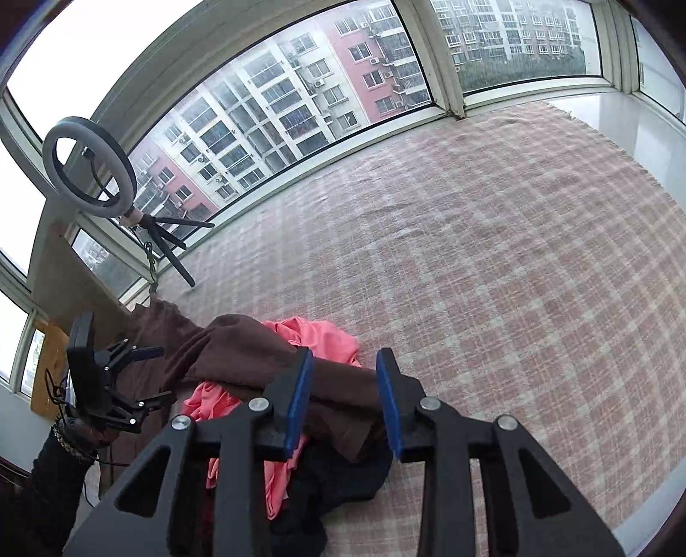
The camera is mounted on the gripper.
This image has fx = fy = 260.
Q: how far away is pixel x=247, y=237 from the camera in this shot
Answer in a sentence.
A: Looking through the camera, pixel x=247, y=237 is about 48.7 cm away.
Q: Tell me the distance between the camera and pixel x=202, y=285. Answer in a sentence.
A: The camera sees pixel x=202, y=285 at a depth of 47.9 cm.
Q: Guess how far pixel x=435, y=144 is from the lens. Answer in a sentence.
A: From the viewpoint of this photo, pixel x=435, y=144 is 39.6 cm away.
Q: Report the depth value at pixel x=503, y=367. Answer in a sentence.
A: Measured from the camera, pixel x=503, y=367 is 19.2 cm away.
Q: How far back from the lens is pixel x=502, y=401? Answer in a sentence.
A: The picture puts pixel x=502, y=401 at a depth of 17.7 cm.
